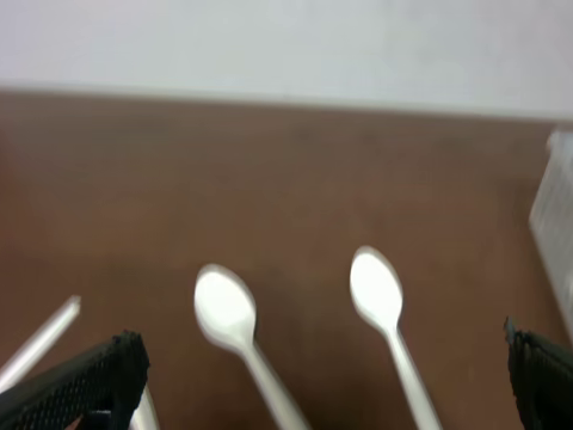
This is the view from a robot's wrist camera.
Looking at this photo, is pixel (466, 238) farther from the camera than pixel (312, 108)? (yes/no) No
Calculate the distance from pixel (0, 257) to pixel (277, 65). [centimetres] About 40.0 centimeters
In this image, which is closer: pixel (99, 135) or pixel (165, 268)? Pixel (165, 268)
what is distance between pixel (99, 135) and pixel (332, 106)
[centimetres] About 32.1 centimeters
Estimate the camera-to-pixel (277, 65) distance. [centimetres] About 56.0 centimeters
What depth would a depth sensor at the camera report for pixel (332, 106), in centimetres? About 58.7 centimeters
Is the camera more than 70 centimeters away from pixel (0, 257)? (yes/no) No
